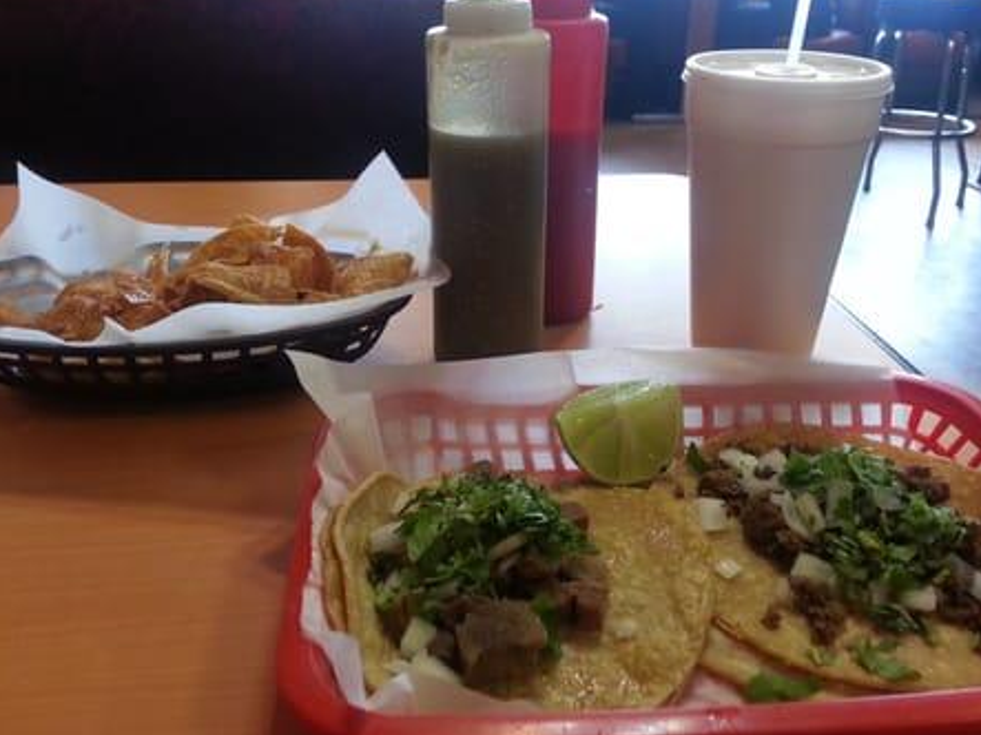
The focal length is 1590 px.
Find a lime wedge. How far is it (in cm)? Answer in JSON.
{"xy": [623, 430], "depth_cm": 66.4}
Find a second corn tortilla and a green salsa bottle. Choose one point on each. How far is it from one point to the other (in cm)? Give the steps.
Second corn tortilla: at (634, 607), depth ~ 59.8 cm
Green salsa bottle: at (490, 169), depth ~ 72.3 cm
Offset across the image ~ 18.7 cm
Depth offset = 72.3 - 59.8 = 12.5 cm
Total distance = sqrt(offset across the image**2 + depth offset**2) = sqrt(18.7**2 + 12.5**2) = 22.5 cm
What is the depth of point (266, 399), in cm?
73.7
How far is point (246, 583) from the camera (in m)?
0.60
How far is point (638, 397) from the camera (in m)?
0.67
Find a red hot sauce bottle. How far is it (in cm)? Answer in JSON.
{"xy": [570, 138], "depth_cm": 79.0}
